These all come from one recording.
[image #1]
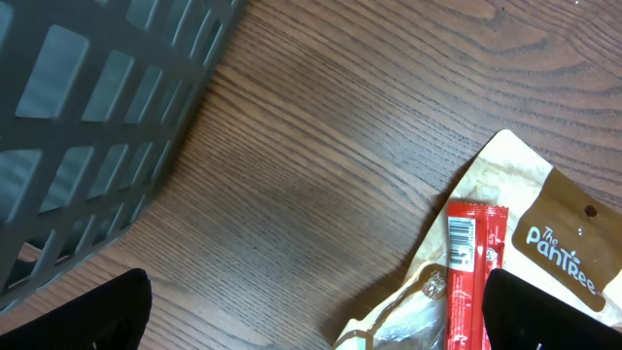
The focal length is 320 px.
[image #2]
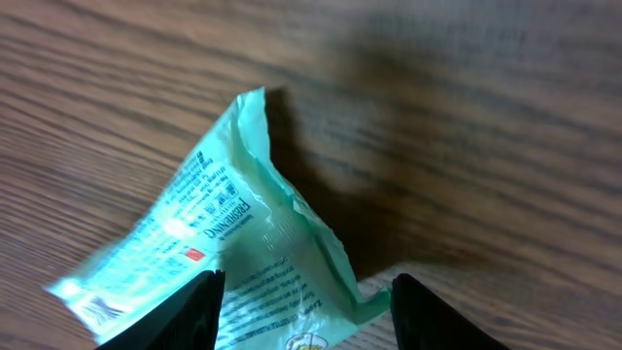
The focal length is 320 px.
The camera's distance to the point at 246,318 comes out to 10.3 cm.
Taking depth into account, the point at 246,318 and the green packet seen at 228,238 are 2.8 cm apart.
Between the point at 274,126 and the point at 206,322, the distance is 6.2 cm.
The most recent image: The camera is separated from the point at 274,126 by 10.5 cm.
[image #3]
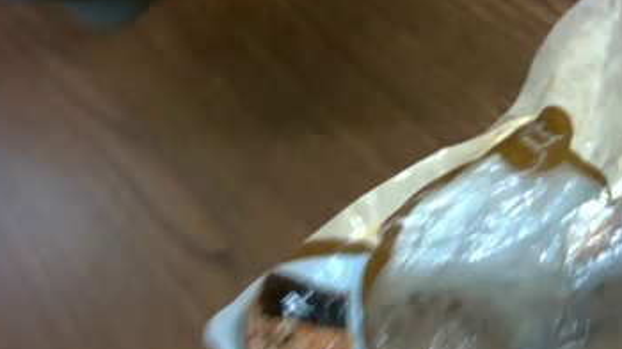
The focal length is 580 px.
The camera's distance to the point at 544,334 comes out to 14.1 cm.
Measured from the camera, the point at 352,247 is 17.5 cm away.
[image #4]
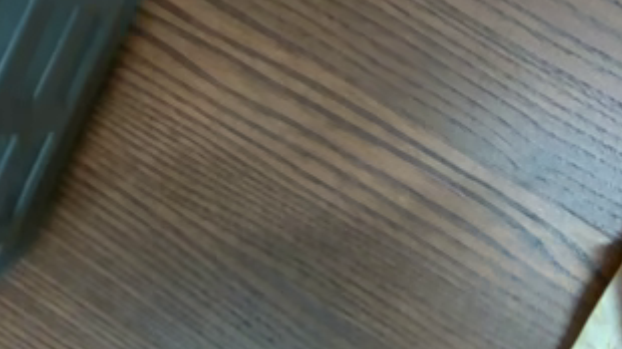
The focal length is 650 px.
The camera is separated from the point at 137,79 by 23.5 cm.
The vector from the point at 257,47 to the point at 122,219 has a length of 7.8 cm.
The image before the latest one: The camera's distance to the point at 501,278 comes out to 15.0 cm.
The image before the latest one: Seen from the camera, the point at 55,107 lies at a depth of 30.8 cm.
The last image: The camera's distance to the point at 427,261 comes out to 22.3 cm.
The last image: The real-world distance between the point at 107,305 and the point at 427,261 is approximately 11.7 cm.
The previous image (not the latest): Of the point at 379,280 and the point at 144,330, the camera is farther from the point at 144,330.
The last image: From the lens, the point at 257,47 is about 22.8 cm away.
